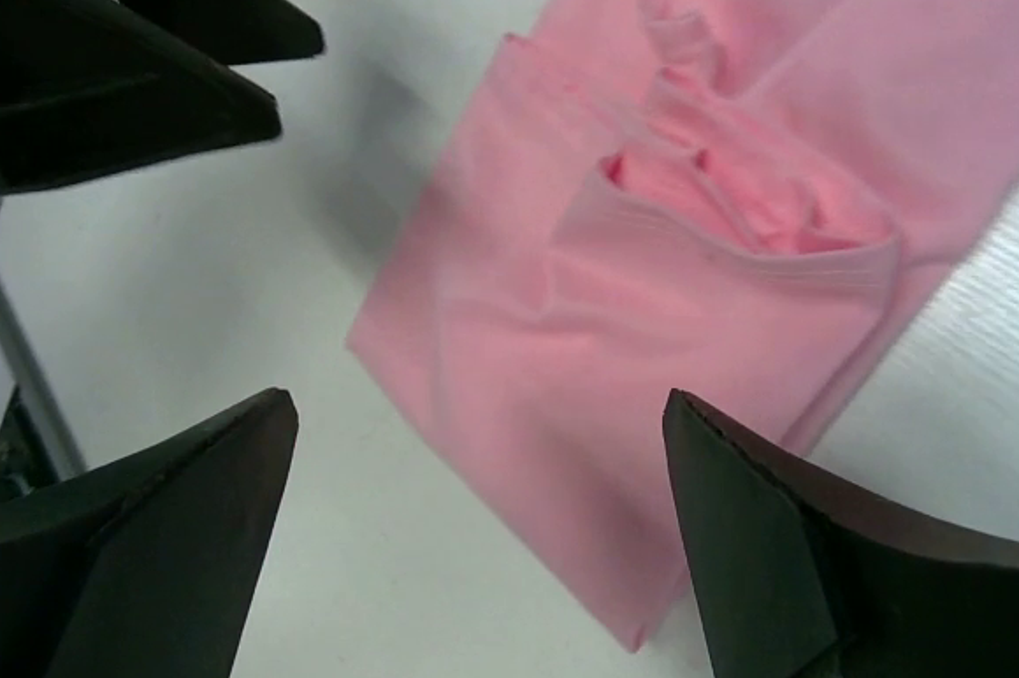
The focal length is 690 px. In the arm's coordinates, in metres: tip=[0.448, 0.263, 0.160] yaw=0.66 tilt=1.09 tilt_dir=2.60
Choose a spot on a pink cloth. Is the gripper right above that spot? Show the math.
Pink cloth: pixel (772, 106)
Spot straight below the gripper: (702, 400)
Offset right in the picture ≈ 0.030 m
Offset up in the picture ≈ 0.110 m
Picture right, in the arm's axes = (cos(yaw), sin(yaw)) = (cos(0.66), sin(0.66)) = (0.790, 0.613)
Picture up, in the arm's axes = (-sin(yaw), cos(yaw)) = (-0.613, 0.790)
Move = offset right × picture right + offset up × picture up = 0.030 × (0.790, 0.613) + 0.110 × (-0.613, 0.790) = (-0.044, 0.105) m
New position = tip + move = (0.448, 0.263) + (-0.044, 0.105) = (0.404, 0.368) m
Distance to move = √((-0.044)² + 0.105²) = 0.114 m
Lined up (within 0.02 m)? 0.114 ≥ 0.02, so no
